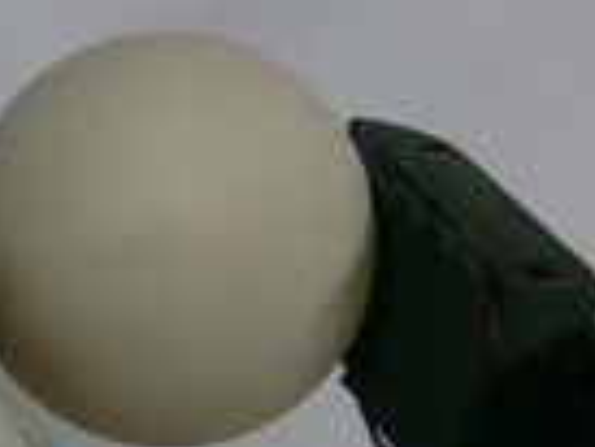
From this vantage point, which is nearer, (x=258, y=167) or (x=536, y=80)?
(x=258, y=167)

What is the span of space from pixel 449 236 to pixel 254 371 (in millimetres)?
20

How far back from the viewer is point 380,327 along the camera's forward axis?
9.6 centimetres

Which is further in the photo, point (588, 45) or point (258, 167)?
point (588, 45)

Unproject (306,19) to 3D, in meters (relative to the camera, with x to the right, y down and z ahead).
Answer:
(0.002, -0.060, 0.282)

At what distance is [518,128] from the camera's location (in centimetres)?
28.0

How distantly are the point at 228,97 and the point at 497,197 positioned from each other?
0.03 m

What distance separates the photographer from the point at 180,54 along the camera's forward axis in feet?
0.30

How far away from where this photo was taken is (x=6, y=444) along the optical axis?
231 mm

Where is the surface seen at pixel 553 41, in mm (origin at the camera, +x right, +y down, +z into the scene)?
(70, -52, 289)

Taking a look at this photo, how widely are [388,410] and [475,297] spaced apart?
18 mm

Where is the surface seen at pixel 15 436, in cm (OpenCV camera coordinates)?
(-7.0, 5.4, 23.1)

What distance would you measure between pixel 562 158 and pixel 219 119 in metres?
0.21

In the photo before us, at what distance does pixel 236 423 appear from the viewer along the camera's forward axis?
0.288 ft

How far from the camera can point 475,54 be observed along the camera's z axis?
0.935 ft

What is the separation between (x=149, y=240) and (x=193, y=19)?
206 millimetres

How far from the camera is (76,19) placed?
27.2 centimetres

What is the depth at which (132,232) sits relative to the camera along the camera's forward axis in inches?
3.18

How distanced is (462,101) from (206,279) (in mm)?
209

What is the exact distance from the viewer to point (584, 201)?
0.28 meters
